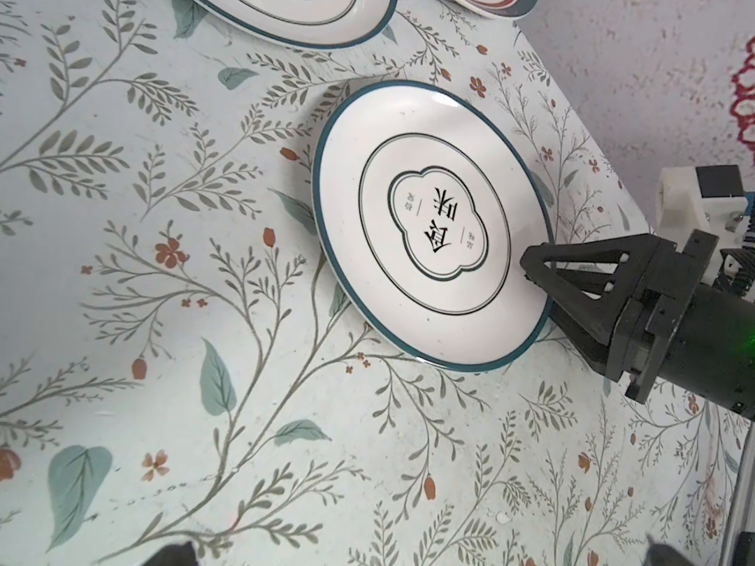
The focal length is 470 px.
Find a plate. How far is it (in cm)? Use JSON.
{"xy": [430, 211], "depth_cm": 30.2}
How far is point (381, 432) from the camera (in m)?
0.249
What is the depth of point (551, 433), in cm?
31.2
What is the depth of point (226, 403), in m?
0.212
